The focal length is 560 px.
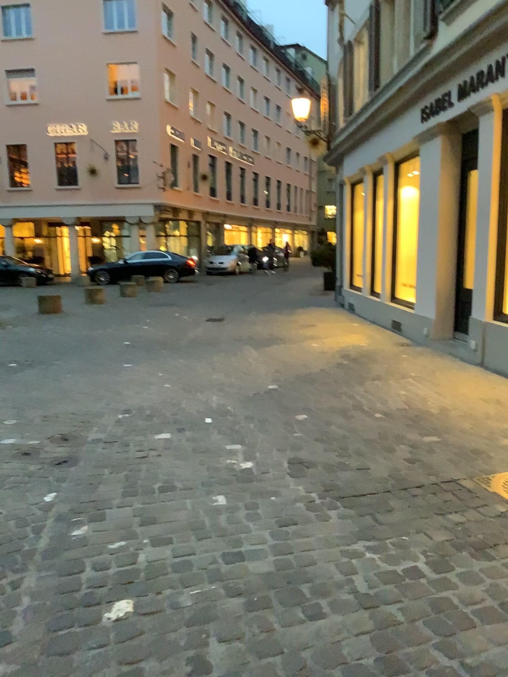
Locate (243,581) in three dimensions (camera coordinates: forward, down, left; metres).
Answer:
(2.19, 0.98, 0.04)

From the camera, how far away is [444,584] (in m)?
2.12

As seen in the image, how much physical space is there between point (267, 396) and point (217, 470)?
166 cm

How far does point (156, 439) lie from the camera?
3904 mm

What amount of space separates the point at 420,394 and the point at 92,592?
10.9ft

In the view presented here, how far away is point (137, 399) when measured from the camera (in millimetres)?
4914

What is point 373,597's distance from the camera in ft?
6.77

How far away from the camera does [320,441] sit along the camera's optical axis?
3760 mm

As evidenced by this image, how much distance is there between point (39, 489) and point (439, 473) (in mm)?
2230

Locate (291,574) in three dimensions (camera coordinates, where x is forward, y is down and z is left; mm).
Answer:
(2232, 968, -152)

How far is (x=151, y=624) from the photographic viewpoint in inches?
77.6

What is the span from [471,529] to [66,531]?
6.11 ft

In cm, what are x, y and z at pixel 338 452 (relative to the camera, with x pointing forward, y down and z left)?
(355, 77, -54)

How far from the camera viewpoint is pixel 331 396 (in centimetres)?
481

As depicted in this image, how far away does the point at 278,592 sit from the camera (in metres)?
2.12

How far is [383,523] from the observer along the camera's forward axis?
2.61m

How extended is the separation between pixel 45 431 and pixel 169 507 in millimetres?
1685
